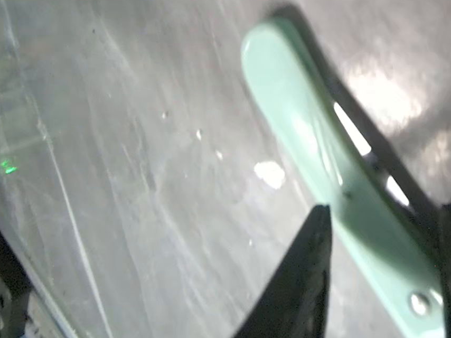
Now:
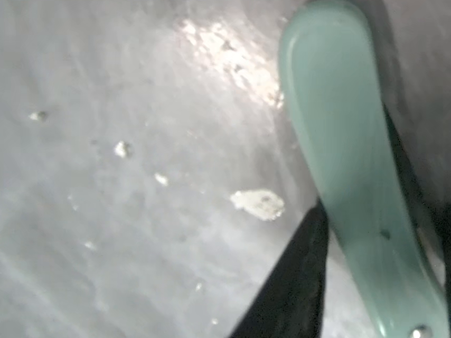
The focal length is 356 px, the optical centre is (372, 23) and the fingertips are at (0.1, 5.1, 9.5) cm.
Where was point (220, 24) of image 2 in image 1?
[227, 41]
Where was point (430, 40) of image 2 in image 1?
[345, 25]
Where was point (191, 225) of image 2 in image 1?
[239, 191]
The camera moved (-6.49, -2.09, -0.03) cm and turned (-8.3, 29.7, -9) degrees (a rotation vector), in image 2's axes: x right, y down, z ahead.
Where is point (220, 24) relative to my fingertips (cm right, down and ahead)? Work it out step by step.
In image 1: (227, 41)
Lens distortion: small
With the camera's turn undone = (227, 41) rotated by (8.3, -29.7, 9) degrees = (-81, -71)
Disparity in x = -81 - 220 = -301 px
Pixels from centre = -81 - 372 = -453 px
Depth = (focal length × move right - pixels from centre × move ahead) / disparity = (356 × (-6.49) - (-453) × (-0.03)) / (-301) = (-2310.44 - 13.59) / (-301) = -2324.03 / (-301) = 7.7 cm
Right of the camera = (x - centre x) × depth / focal length = (220 - 372) × 7.7 / 356 = -3.3 cm
Down from the camera = (y - centre y) × depth / focal length = (24 - 23) × 7.7 / 356 = 0.0 cm
Offset = (right, down, depth) - fingertips = (-3.3, 0.0, 7.7) - (0.1, 5.1, 9.5) = (-3.4, -5.1, -1.8) cm
Between the fingers? no
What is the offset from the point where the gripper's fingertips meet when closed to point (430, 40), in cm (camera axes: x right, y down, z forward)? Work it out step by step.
In image 1: (345, 25)
Lens distortion: small
With the camera's turn undone = (345, 25) rotated by (8.3, -29.7, 9) degrees = (135, -55)
Disparity in x = 135 - 430 = -295 px
Pixels from centre = 135 - 372 = -237 px
Depth = (focal length × move right - pixels from centre × move ahead) / disparity = (356 × (-6.49) - (-237) × (-0.03)) / (-295) = (-2310.44 - 7.11) / (-295) = -2317.55 / (-295) = 7.9 cm
Right of the camera = (x - centre x) × depth / focal length = (430 - 372) × 7.9 / 356 = 1.3 cm
Down from the camera = (y - centre y) × depth / focal length = (40 - 23) × 7.9 / 356 = 0.4 cm
Offset = (right, down, depth) - fingertips = (1.3, 0.4, 7.9) - (0.1, 5.1, 9.5) = (1.2, -4.7, -1.6) cm
Between the fingers? no
